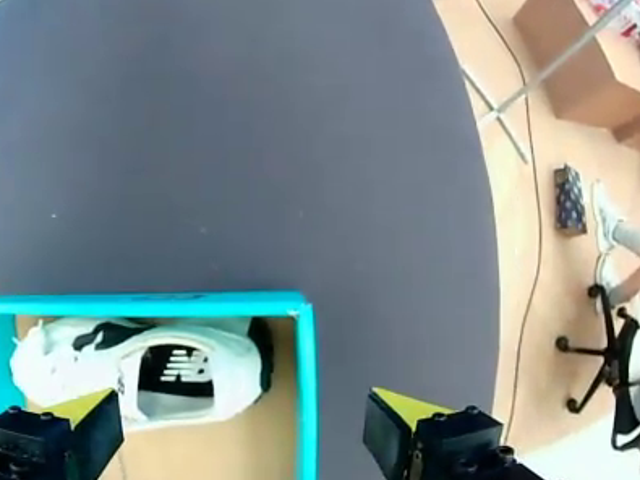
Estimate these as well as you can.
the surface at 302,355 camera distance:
19.8 centimetres.
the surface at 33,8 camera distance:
34.8 centimetres.
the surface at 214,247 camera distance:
33.5 centimetres.
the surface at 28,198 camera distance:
31.8 centimetres.
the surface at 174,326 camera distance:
26.1 centimetres.
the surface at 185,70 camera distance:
35.4 centimetres.
